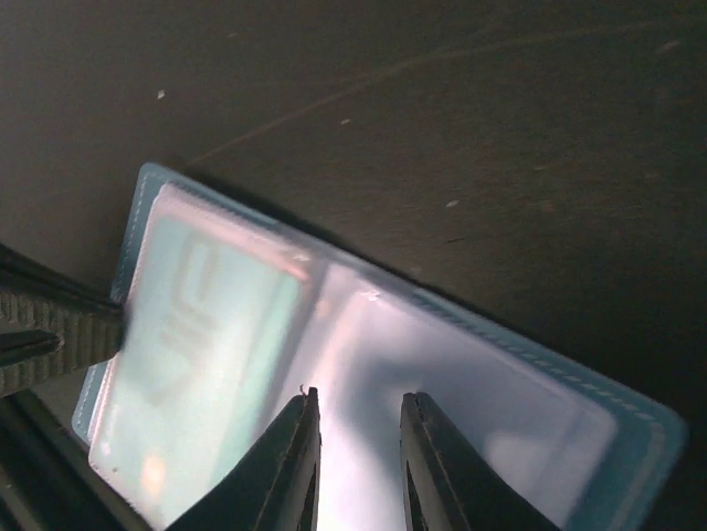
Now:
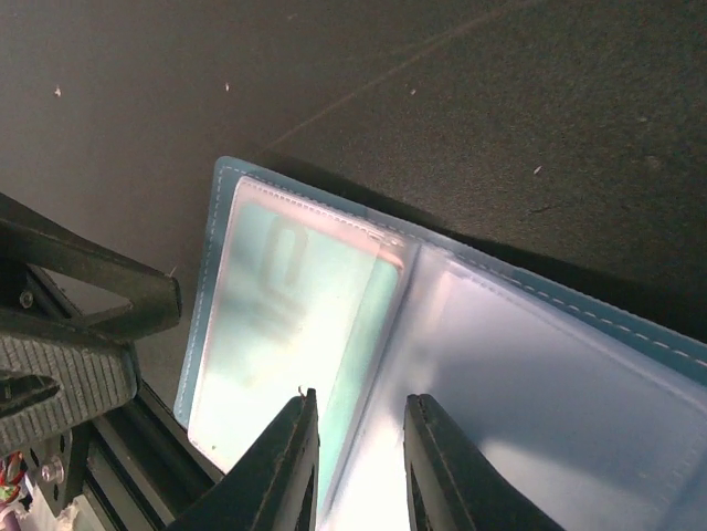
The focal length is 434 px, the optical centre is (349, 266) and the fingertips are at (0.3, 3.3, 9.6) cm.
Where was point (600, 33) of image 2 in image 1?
[507, 90]
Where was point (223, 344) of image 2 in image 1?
[131, 358]
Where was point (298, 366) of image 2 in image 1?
[207, 381]
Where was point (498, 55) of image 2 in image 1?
[423, 98]
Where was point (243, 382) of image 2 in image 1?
[150, 398]
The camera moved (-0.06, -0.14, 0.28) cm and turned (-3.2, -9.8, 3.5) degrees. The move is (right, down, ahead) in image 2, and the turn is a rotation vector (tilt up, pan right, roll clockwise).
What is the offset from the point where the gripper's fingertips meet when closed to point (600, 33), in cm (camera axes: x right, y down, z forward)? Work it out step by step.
In image 1: (507, 90)
Lens distortion: small
With the camera's turn undone = (507, 90) rotated by (3.2, 9.8, -3.5) degrees = (590, 32)
Shift in x = 590 − 600 = -10 px
Pixels from centre = 590 − 349 = 241 px
Depth = (focal length × move right − pixels from centre × move ahead) / shift = (434 × (-0.06) − 241 × 0.28) / (-10) = (-26.04 − 67.48) / (-10) = -93.52 / (-10) = 9.4 cm
Right of the camera = (x − centre x) × depth / focal length = (600 − 349) × 9.4 / 434 = 5.4 cm
Down from the camera = (y − centre y) × depth / focal length = (33 − 266) × 9.4 / 434 = -5.0 cm
From the fingertips = (right, down, depth) − fingertips = (5.4, -5.0, 9.4) − (0.3, 3.3, 9.6) = (5.1, -8.3, -0.2) cm
Between the fingers? no
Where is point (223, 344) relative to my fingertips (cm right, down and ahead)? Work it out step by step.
In image 1: (131, 358)
Lens distortion: small
With the camera's turn undone = (131, 358) rotated by (3.2, 9.8, -3.5) degrees = (224, 338)
Shift in y = 338 − 344 = -6 px, too small to triangulate
Depth ≈ 13.9 cm
Right of the camera = (x − centre x) × depth / focal length = (223 − 349) × 13.9 / 434 = -4.0 cm
Down from the camera = (y − centre y) × depth / focal length = (344 − 266) × 13.9 / 434 = 2.5 cm
From the fingertips = (right, down, depth) − fingertips = (-4.0, 2.5, 13.9) − (0.3, 3.3, 9.6) = (-4.3, -0.8, 4.3) cm
Between the fingers? no
